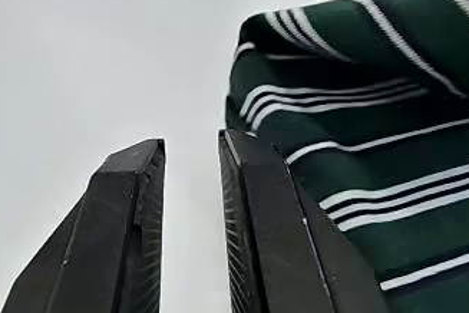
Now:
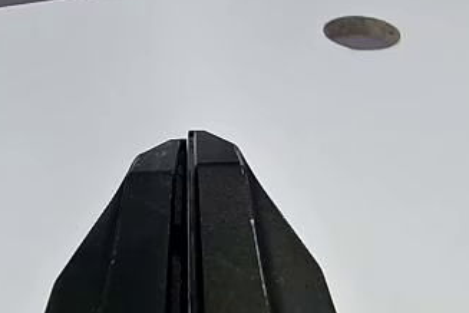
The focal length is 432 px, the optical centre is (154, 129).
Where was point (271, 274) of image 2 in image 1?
on the gripper
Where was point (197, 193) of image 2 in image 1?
on the gripper
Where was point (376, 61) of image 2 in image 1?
out of view
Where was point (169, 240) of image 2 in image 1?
on the gripper
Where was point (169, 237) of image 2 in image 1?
on the gripper
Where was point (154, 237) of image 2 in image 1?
on the gripper
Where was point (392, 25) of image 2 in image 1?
out of view
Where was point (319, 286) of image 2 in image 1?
on the gripper
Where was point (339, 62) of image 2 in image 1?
out of view
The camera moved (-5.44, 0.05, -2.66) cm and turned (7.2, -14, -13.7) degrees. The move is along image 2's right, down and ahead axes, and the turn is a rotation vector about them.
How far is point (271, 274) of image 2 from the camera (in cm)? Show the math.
Same point in image 1: it moves with the camera, so can't triangulate
Estimated depth ≈ 5.9 cm
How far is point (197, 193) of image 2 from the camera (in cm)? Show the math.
Same point in image 1: it moves with the camera, so can't triangulate
Estimated depth ≈ 7.3 cm
